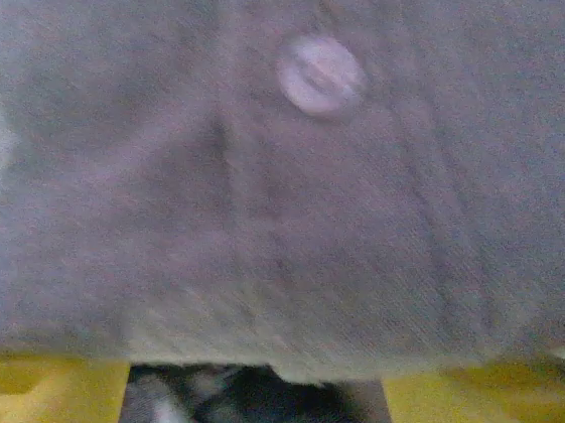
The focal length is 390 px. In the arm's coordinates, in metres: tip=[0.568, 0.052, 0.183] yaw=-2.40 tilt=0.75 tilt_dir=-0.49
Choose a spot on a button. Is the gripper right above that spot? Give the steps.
Button: pixel (320, 77)
Going straight down, the gripper lands at: (252, 335)
Error right in the picture ≈ 0.024 m
Error up in the picture ≈ 0.044 m
Picture right, in the arm's axes = (cos(yaw), sin(yaw)) = (cos(-2.40), sin(-2.40)) = (-0.737, -0.675)
Picture up, in the arm's axes = (-sin(yaw), cos(yaw)) = (0.675, -0.737)
Move = error right × picture right + error up × picture up = 0.024 × (-0.737, -0.675) + 0.044 × (0.675, -0.737) = (0.012, -0.049) m
Target = tip + move = (0.568, 0.052) + (0.012, -0.049) = (0.580, 0.003) m
Length of the move = √(0.012² + (-0.049)²) = 0.050 m
Lined up (within 0.02 m)? 0.050 ≥ 0.02, so no
